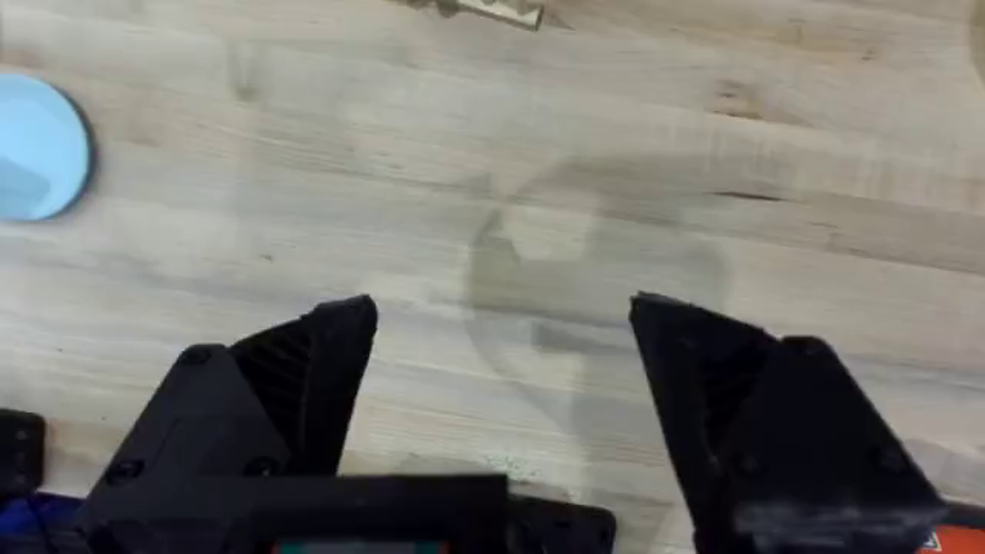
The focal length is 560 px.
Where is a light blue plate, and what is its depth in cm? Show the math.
Pixel: (33, 146)
Edges: (47, 83), (47, 219)
Size in the image = 219 − 83 = 136 px
True size ≈ 10.7 cm
Distance from the camera = focal length × true size / size in the image = 560 × 10.7 / 136 = 44.1 cm
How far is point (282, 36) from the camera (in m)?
0.437
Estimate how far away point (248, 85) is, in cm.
44.2
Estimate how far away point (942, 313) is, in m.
0.445
